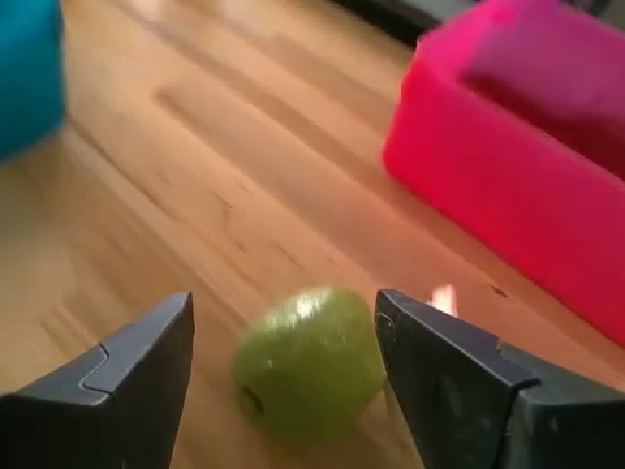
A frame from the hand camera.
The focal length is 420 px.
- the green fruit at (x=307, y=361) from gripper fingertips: 0.032 metres
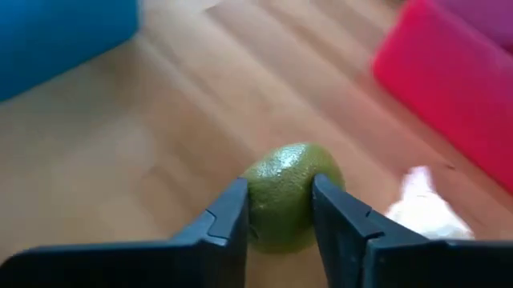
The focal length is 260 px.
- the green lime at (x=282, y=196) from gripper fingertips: 0.011 metres
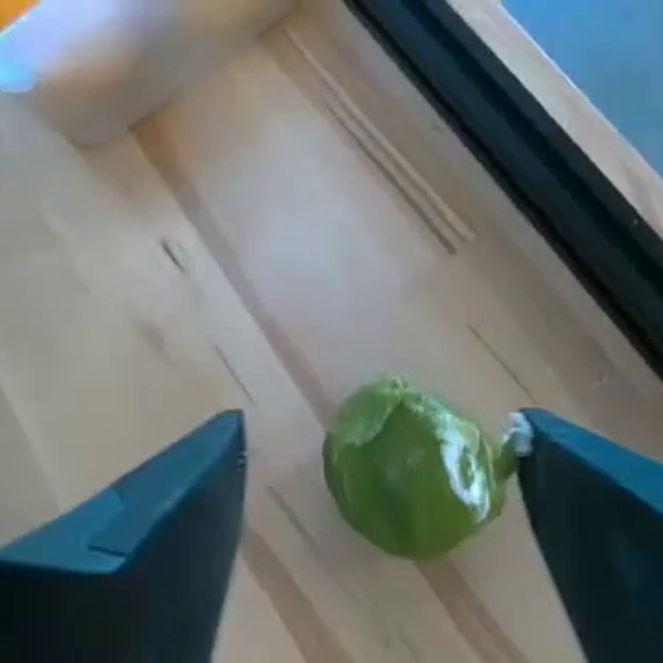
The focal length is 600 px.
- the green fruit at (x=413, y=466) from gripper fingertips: 0.042 metres
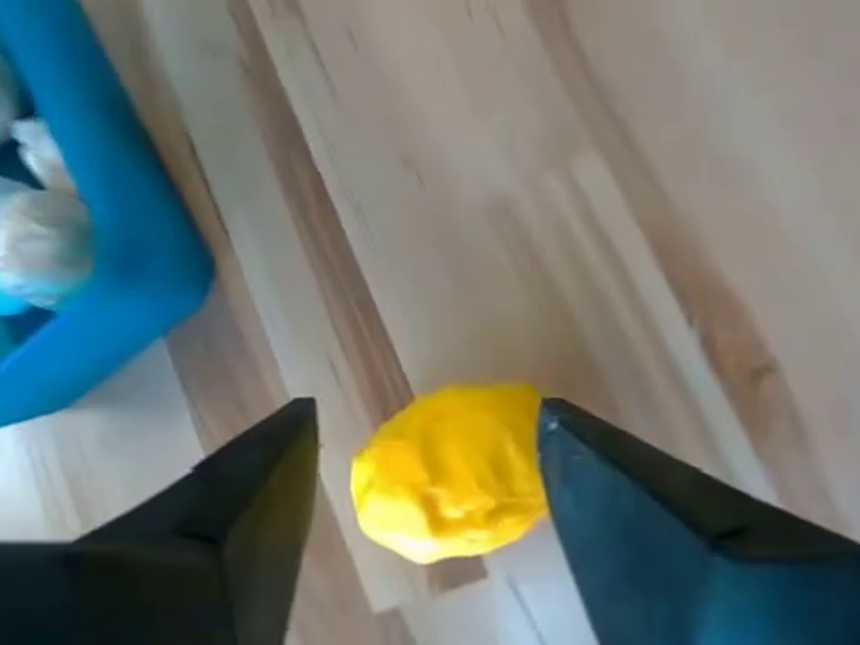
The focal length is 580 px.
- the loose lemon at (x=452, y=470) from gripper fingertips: 0.043 metres
